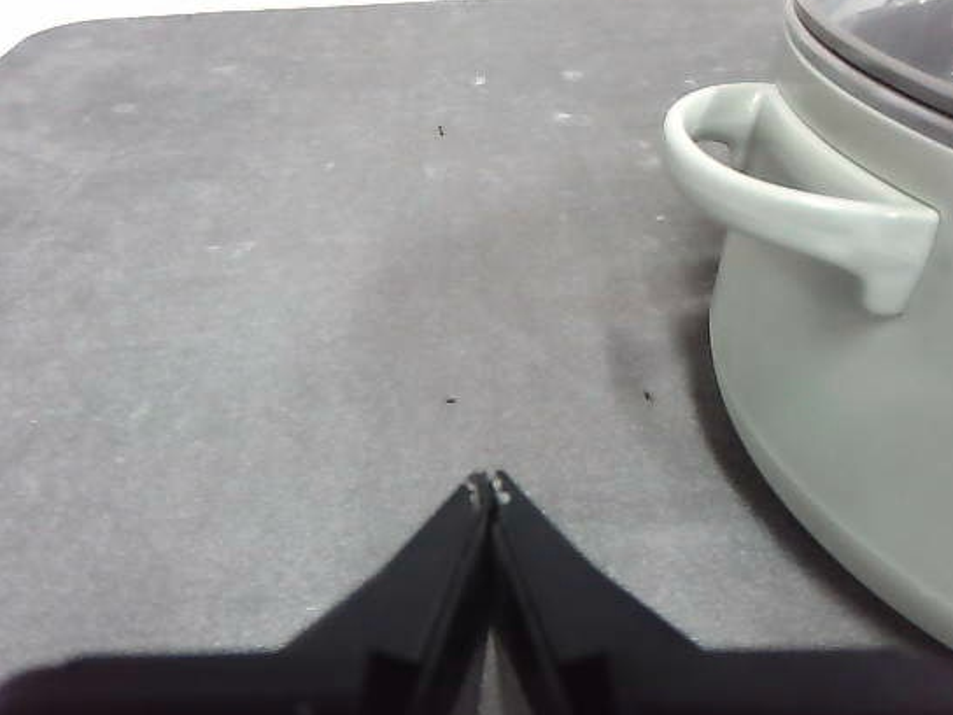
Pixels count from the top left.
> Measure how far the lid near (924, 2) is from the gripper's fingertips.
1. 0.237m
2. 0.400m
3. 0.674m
1
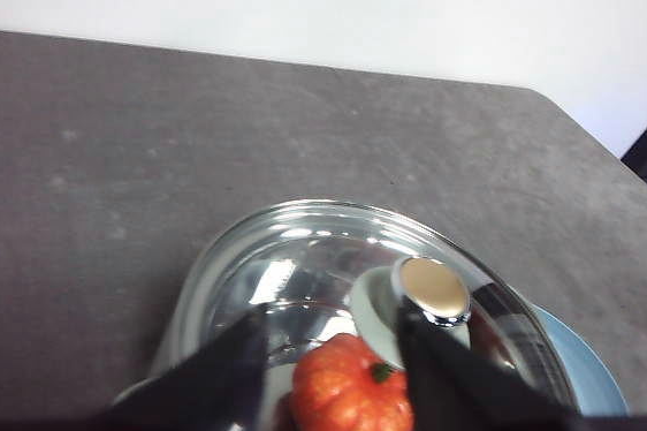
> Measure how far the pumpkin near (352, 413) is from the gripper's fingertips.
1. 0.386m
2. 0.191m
2
